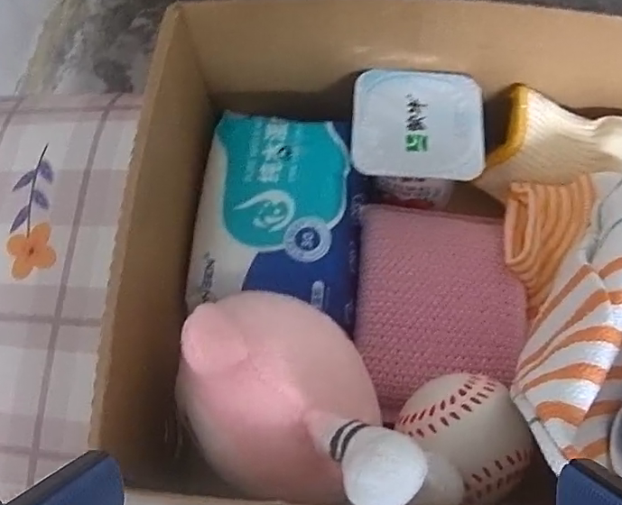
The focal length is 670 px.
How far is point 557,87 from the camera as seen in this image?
32.7cm

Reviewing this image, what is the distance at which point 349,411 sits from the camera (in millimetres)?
238

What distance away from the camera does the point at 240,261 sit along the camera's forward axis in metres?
0.300

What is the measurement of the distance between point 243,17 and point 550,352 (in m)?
0.199

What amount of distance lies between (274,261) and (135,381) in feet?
0.278

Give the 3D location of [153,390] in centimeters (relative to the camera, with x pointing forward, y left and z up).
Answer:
(26.0, 6.3, -5.4)

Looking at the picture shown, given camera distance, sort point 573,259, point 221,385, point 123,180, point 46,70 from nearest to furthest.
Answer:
point 221,385, point 573,259, point 123,180, point 46,70

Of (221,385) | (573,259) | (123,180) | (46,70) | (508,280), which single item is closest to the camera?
(221,385)

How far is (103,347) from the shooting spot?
224mm

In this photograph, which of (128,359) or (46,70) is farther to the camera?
(46,70)

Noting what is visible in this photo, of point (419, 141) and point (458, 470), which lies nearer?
point (458, 470)

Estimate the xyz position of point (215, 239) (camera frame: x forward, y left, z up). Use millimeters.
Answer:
(306, 43, 6)

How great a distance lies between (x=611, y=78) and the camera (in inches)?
12.45

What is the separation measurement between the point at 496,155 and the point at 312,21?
0.369ft

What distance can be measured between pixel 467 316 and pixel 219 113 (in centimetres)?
16.8

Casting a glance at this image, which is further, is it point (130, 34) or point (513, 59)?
point (130, 34)

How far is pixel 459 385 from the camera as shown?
261mm

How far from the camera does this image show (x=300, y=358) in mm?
233

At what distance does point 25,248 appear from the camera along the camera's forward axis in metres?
0.370

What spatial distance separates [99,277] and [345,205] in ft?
0.471

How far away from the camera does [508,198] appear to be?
0.345 metres

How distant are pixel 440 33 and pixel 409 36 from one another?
1.5cm

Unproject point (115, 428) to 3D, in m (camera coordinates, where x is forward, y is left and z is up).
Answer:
(0.222, 0.068, -0.060)
